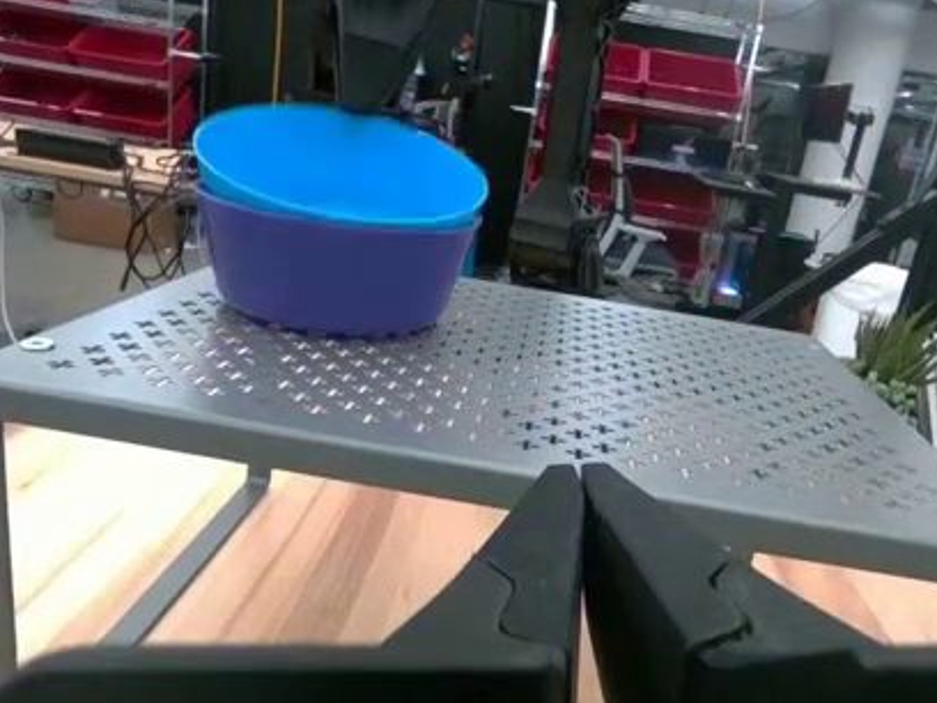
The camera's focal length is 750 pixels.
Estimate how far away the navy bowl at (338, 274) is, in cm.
27.8
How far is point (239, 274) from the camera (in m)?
0.27
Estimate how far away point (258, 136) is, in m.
0.32
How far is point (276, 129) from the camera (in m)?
0.33
